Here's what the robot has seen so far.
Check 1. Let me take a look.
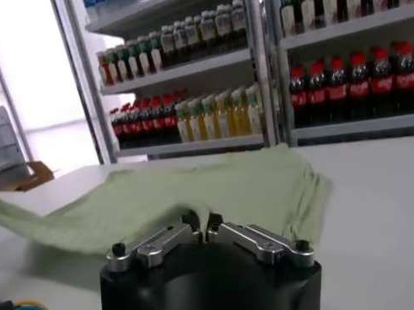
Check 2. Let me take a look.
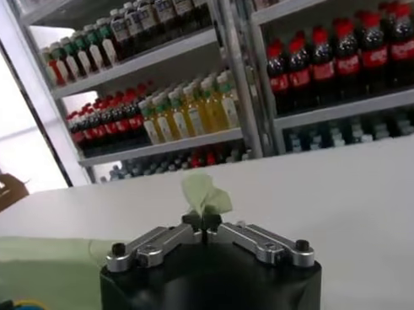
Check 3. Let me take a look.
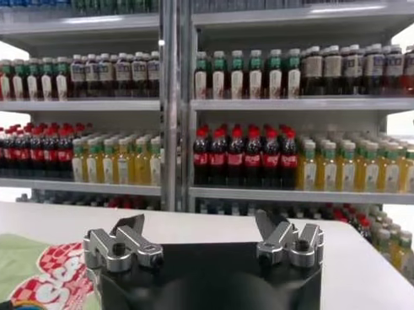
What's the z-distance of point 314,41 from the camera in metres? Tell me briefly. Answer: It's 1.33 m away.
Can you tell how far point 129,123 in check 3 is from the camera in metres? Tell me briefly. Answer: It's 1.49 m away.
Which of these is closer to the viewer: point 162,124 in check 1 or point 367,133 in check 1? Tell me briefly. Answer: Point 367,133 in check 1, it seems.
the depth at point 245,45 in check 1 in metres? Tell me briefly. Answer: Point 245,45 in check 1 sits about 1.19 m away.
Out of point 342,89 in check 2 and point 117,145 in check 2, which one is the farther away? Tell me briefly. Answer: The more distant is point 117,145 in check 2.
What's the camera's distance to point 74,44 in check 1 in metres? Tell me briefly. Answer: That's 2.27 m.
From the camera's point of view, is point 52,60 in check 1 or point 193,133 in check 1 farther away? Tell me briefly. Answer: Point 52,60 in check 1 is deeper.
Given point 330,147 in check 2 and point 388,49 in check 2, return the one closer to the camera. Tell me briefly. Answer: Closer: point 388,49 in check 2
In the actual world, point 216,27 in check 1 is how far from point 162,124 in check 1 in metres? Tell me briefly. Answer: They're about 0.52 m apart.
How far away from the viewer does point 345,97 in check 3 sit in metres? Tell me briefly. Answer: I'd estimate 1.06 m.
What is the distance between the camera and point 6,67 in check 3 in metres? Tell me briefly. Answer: 1.24 m.
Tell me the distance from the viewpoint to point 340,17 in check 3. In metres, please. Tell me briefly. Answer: Its depth is about 1.07 m.
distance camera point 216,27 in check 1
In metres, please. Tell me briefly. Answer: Close to 1.21 m.
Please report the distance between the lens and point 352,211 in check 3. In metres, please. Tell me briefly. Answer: About 1.21 m.
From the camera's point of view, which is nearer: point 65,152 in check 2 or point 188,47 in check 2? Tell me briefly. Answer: Point 188,47 in check 2 sits closer.
